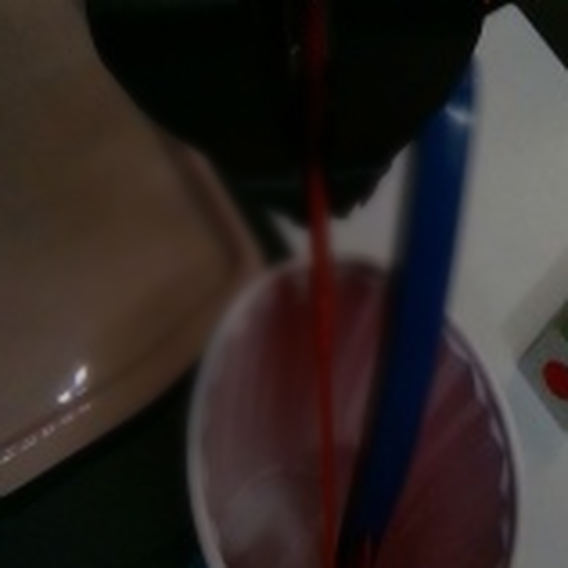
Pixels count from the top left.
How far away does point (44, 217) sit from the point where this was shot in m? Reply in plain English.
Point (44, 217) has a depth from the camera of 0.297m.
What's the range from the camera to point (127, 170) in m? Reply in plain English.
The z-distance from the camera to point (127, 170) is 0.316m.
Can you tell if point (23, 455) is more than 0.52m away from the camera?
no
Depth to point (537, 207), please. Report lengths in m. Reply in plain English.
Looking through the camera, point (537, 207) is about 0.379m away.
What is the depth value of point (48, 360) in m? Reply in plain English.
From the look of it, point (48, 360) is 0.271m from the camera.
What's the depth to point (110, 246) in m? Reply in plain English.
Measured from the camera, point (110, 246) is 0.298m away.
